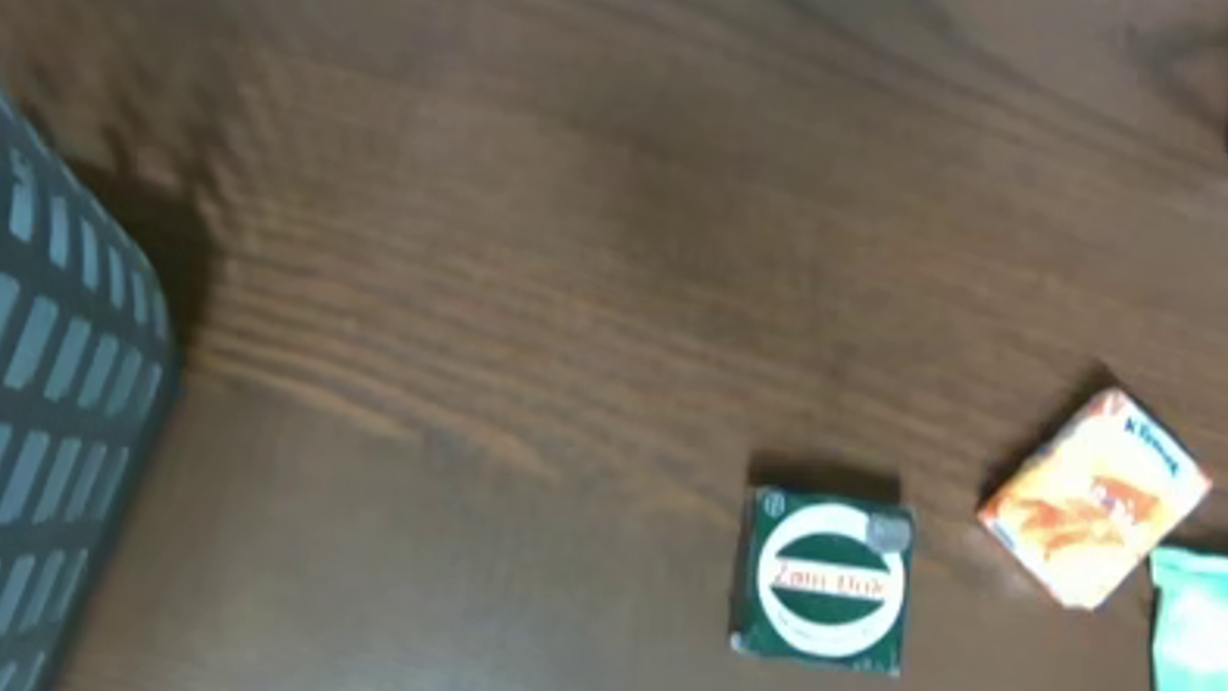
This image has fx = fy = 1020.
the orange packet, width 75mm
How far from the camera would you say the orange packet is? Maybe 389mm.
